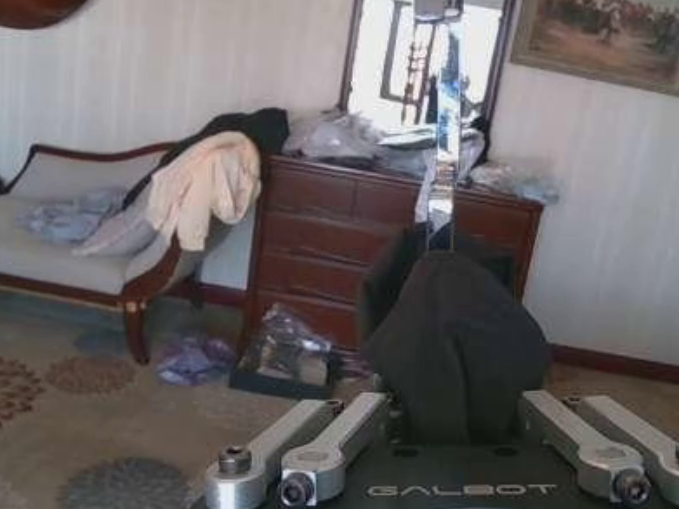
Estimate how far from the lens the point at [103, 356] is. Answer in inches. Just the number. 113.1
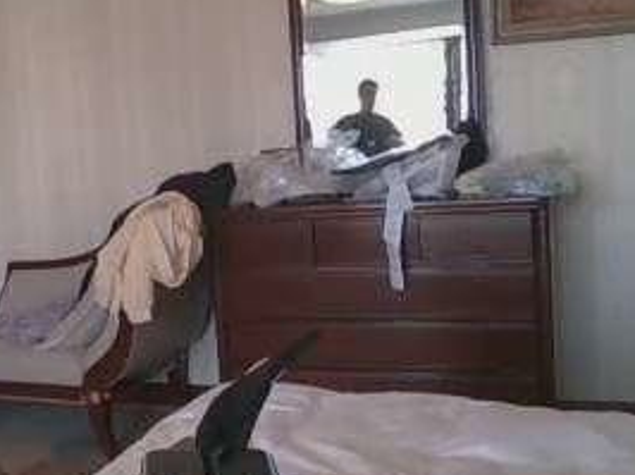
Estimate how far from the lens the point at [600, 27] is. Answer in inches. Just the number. 136.9
